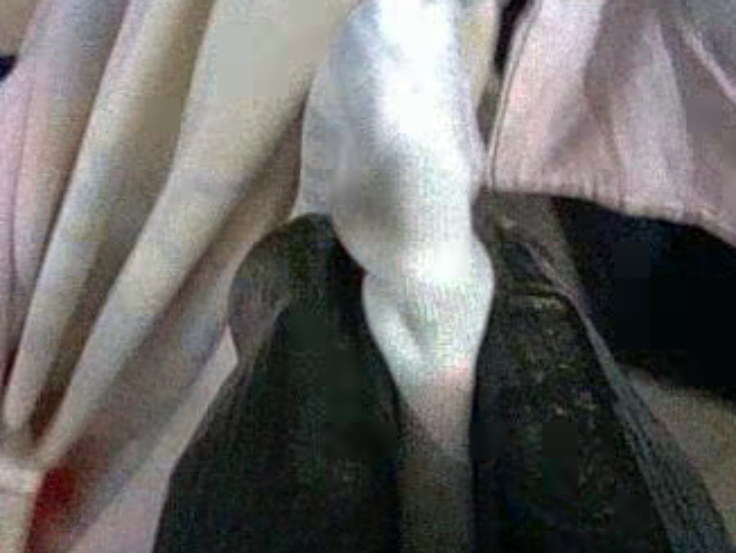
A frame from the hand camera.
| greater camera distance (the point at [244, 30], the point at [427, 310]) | The point at [244, 30]. |
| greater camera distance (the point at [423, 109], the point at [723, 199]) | The point at [723, 199]. |
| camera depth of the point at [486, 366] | 0.068 m. |
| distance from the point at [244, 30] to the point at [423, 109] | 0.029 m. |
